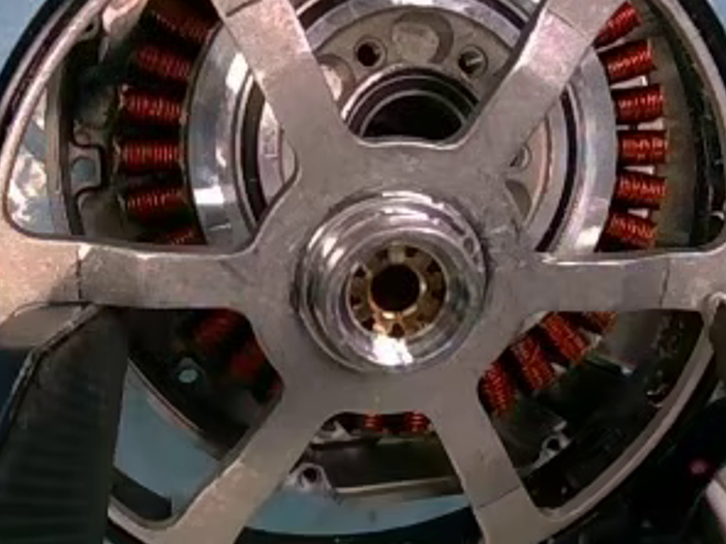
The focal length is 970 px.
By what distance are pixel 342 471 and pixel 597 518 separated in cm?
3.0

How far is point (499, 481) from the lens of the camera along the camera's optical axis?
10.7 centimetres

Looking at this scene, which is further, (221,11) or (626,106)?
(626,106)

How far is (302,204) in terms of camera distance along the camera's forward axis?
3.61 inches

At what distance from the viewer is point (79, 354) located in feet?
0.266

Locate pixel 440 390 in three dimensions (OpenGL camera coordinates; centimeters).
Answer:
(0.8, -1.2, -9.9)

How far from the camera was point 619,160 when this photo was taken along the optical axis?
11.6 centimetres

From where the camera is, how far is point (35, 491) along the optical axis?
0.232 feet

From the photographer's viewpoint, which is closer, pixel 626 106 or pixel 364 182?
pixel 364 182

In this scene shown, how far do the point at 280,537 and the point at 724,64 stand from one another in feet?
0.230

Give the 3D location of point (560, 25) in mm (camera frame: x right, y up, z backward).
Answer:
(20, 25, -97)

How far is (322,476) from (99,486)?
0.031 m

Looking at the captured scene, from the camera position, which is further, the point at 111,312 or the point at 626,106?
the point at 626,106

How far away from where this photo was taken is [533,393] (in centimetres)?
11.5

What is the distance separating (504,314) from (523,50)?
26 millimetres

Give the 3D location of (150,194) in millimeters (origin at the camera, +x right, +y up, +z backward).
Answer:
(-23, 8, -103)

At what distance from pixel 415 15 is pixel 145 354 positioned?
0.158 ft

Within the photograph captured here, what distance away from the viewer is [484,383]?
11.3 centimetres

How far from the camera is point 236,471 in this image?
100 millimetres

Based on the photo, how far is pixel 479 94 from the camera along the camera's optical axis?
0.360 ft

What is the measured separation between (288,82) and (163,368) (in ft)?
0.117
